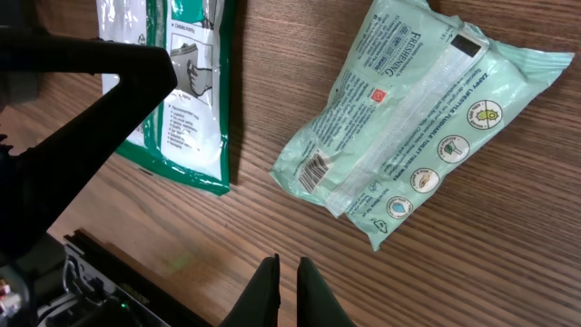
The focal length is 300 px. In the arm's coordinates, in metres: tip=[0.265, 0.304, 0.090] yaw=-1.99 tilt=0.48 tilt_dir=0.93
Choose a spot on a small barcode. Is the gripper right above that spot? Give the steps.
Small barcode: at (315, 168)
Spot straight below the gripper: (351, 188)
Offset right in the image ≈ -0.022 m
Offset up in the image ≈ 0.007 m
Image right, in the arm's axes = (cos(yaw), sin(yaw)) = (cos(-1.99), sin(-1.99)) = (-0.407, -0.913)
Image up, in the arm's axes = (-sin(yaw), cos(yaw)) = (0.913, -0.407)
Move = offset right × image right + offset up × image up = -0.022 × (-0.407, -0.913) + 0.007 × (0.913, -0.407) = (0.015, 0.017) m
Target = tip + move = (0.265, 0.304) + (0.015, 0.017) = (0.280, 0.321) m
Length of the move = √(0.015² + 0.017²) = 0.023 m
Lined up (within 0.02 m)? 0.023 ≥ 0.02, so no
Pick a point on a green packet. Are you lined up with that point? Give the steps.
Green packet: at (434, 85)
Spot straight below the gripper: (351, 188)
Offset right in the image ≈ 0.033 m
Offset up in the image ≈ 0.054 m
Image right, in the arm's axes = (cos(yaw), sin(yaw)) = (cos(-1.99), sin(-1.99)) = (-0.407, -0.913)
Image up, in the arm's axes = (-sin(yaw), cos(yaw)) = (0.913, -0.407)
Move = offset right × image right + offset up × image up = 0.033 × (-0.407, -0.913) + 0.054 × (0.913, -0.407) = (0.036, -0.052) m
Target = tip + move = (0.265, 0.304) + (0.036, -0.052) = (0.301, 0.252) m
Length of the move = √(0.036² + (-0.052)²) = 0.063 m
Lined up (within 0.02 m)? 0.063 ≥ 0.02, so no
